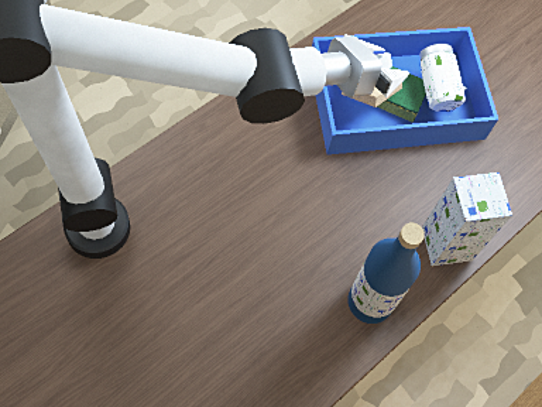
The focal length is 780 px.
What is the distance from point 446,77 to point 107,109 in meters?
1.315

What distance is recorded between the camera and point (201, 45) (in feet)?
2.773

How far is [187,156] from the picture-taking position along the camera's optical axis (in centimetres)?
135.9

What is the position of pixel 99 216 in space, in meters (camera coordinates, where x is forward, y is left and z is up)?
(1.146, 0.247, -0.018)

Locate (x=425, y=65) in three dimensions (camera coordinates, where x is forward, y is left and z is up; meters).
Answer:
(1.354, -0.274, 0.244)

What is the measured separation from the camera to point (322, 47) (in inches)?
55.35

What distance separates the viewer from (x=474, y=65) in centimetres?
140.3

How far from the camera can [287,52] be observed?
35.21 inches

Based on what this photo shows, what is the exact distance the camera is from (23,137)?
231.6 cm

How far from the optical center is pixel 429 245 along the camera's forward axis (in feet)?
4.273

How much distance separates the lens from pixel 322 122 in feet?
4.548

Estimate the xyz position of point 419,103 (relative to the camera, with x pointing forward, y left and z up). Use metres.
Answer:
(1.385, -0.269, 0.180)

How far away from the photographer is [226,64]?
85.5cm
